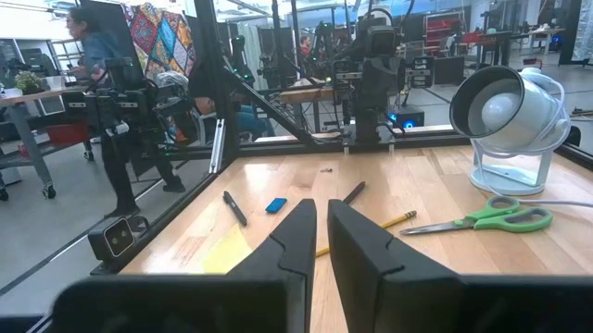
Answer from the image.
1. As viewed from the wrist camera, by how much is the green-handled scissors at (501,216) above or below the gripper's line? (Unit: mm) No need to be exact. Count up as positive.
-150
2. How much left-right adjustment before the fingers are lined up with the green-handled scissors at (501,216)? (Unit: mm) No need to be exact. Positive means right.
264
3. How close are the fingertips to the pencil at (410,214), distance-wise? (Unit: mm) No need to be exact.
370
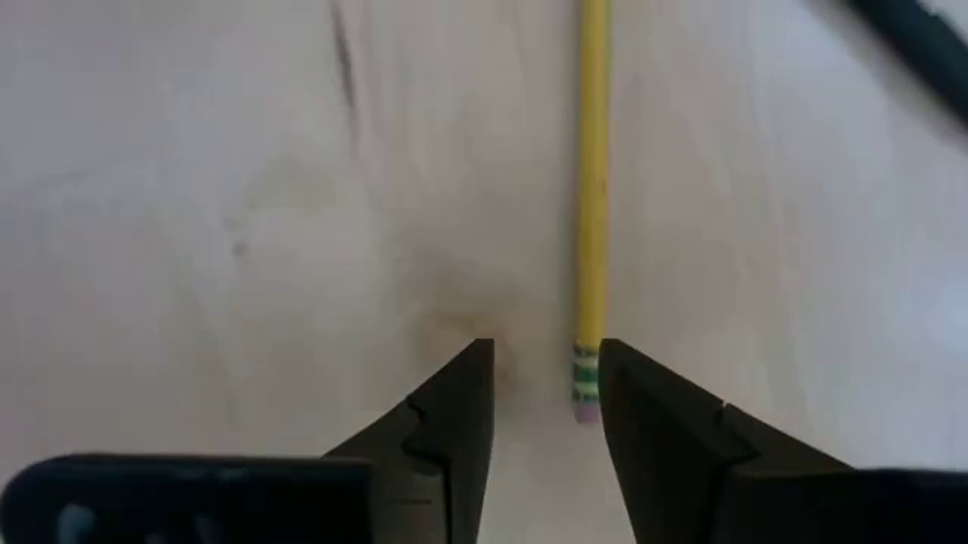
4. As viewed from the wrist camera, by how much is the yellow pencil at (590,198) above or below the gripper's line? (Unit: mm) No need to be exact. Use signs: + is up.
31
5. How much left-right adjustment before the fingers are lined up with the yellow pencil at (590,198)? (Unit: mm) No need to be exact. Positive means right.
16
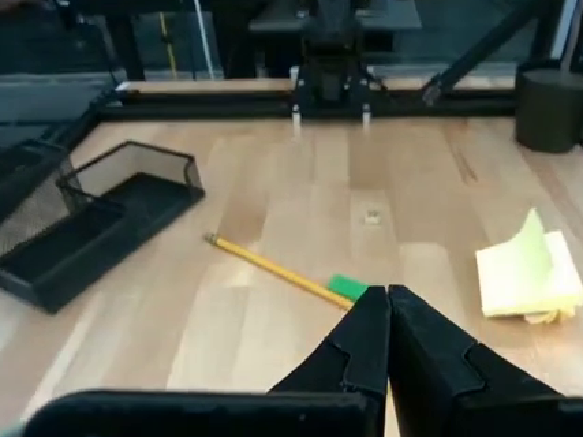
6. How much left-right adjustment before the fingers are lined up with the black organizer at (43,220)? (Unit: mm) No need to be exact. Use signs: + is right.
-303
